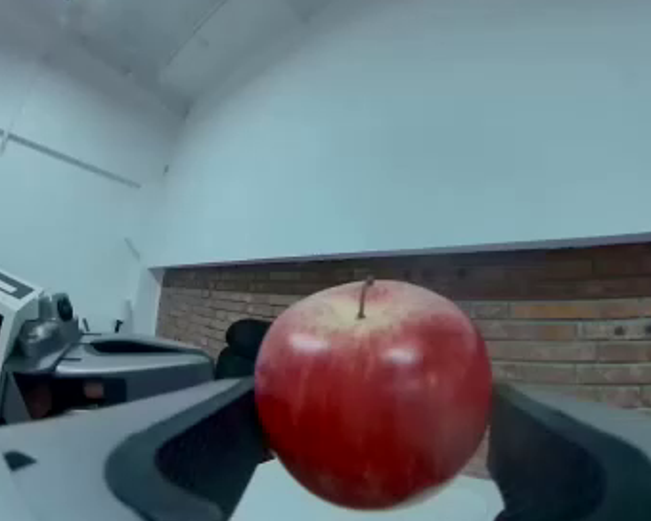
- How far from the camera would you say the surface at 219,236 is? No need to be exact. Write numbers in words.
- One hundred fifty-five centimetres.
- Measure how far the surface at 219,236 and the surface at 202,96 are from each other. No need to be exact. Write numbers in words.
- One hundred sixty-eight centimetres.
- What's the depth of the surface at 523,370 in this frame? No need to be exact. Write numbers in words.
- Sixty-five centimetres.
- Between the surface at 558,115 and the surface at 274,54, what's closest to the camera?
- The surface at 558,115.
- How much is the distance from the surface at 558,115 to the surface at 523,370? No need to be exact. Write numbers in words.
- Seventy-three centimetres.
